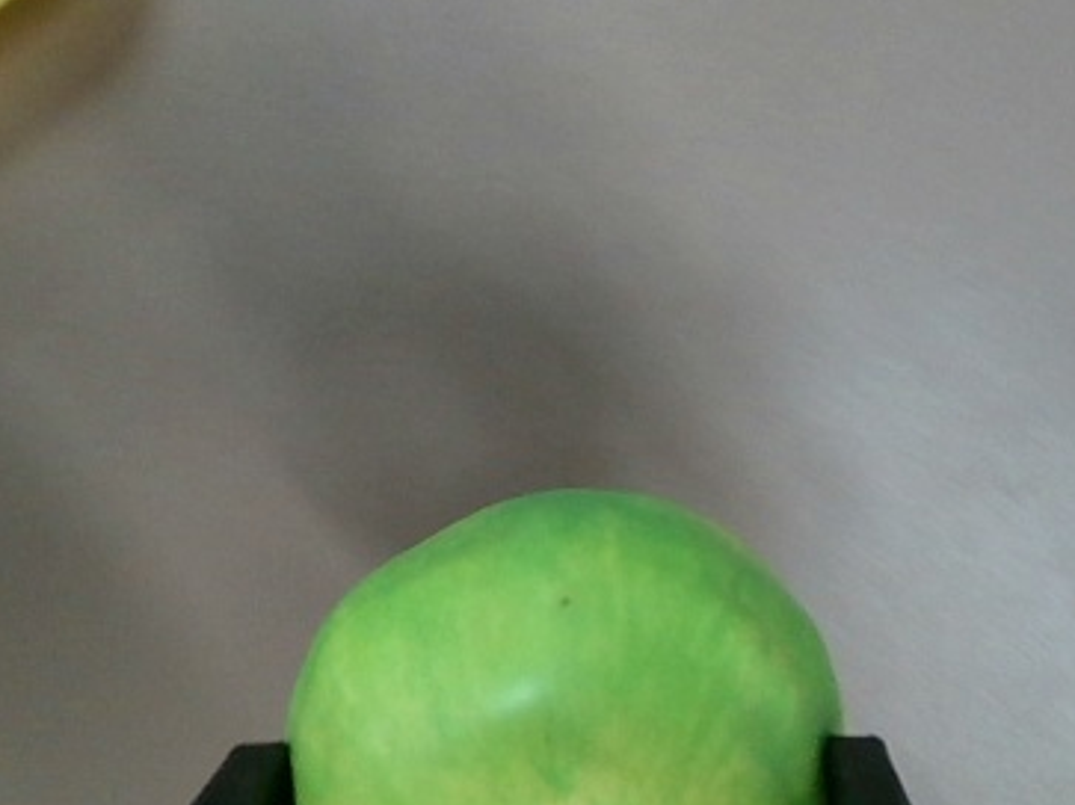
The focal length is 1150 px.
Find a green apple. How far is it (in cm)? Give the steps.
Position in the image: (558, 726)
Opposite edges: (294, 779), (818, 779)
Apparent size = 818 − 294 = 524 px
Real size ≈ 6.5 cm
Depth = focal length × real size ÷ apparent size = 1150 × 6.5 ÷ 524 = 14.3 cm
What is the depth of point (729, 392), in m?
0.289
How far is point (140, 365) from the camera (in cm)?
30.4
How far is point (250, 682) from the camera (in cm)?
30.2
